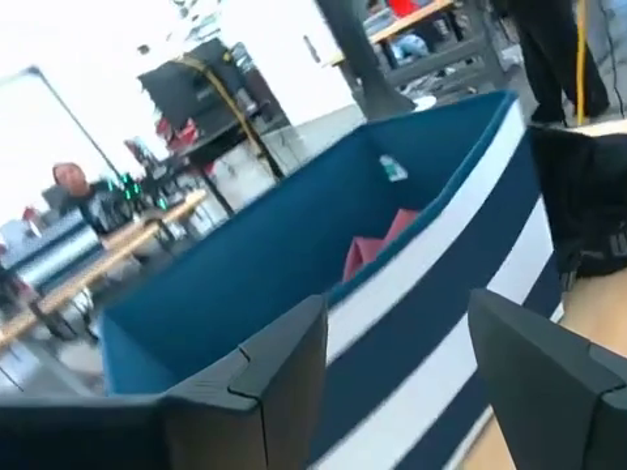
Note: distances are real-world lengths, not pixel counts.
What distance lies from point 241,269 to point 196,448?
17.97 inches

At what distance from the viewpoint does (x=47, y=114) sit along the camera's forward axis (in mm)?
3646

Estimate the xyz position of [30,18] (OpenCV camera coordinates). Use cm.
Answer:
(-224.2, -172.5, 360.5)

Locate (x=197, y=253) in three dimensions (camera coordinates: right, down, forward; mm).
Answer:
(-126, 21, 480)

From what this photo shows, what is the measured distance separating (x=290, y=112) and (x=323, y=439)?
4.31 meters

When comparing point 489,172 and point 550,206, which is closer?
point 489,172

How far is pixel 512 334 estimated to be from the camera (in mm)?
77

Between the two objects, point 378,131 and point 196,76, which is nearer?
point 378,131

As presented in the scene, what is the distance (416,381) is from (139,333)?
28.9cm

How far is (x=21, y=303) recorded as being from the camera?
2.25 metres

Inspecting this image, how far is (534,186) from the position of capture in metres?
0.35

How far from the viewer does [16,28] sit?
3577 millimetres

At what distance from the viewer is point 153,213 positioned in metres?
2.83

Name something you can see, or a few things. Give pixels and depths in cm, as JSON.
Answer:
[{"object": "striped bin", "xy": [366, 313], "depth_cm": 24.9}]

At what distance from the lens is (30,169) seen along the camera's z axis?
3629 millimetres

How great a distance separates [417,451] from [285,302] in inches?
9.47

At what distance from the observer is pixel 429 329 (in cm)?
28.8

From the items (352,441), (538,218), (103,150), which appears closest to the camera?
(352,441)
